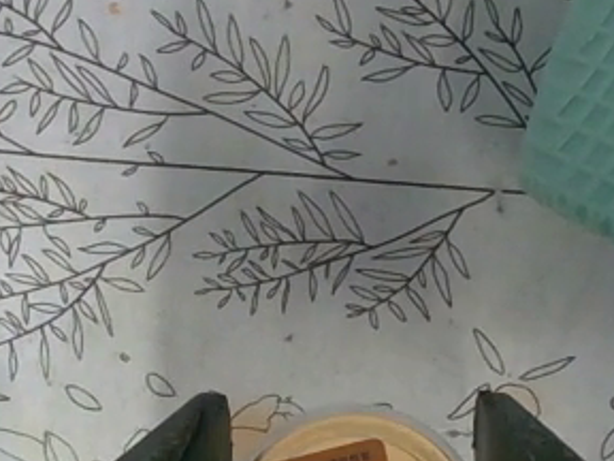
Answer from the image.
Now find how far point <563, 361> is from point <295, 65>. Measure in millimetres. around 69 mm
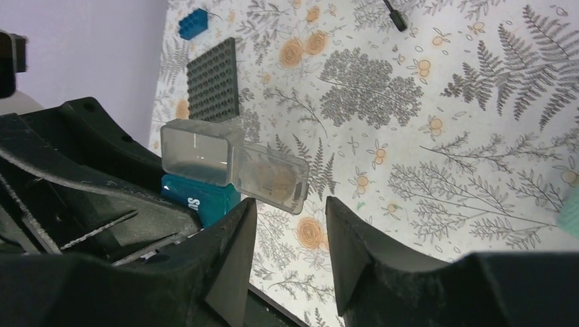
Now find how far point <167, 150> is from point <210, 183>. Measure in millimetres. around 28 mm
